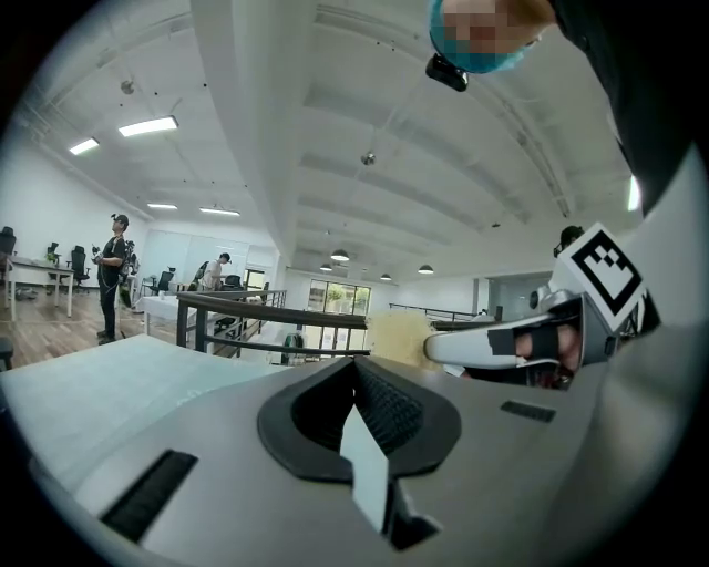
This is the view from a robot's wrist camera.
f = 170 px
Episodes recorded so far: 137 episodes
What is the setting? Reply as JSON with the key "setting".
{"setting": "large indoor workspace with white walls"}
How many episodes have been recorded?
So far, 137 episodes have been recorded.
how far away is the sponge located at column 398, row 333 from the camera in this shot
0.17 m
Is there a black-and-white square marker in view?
Yes, on the right.
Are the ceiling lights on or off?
They are on.
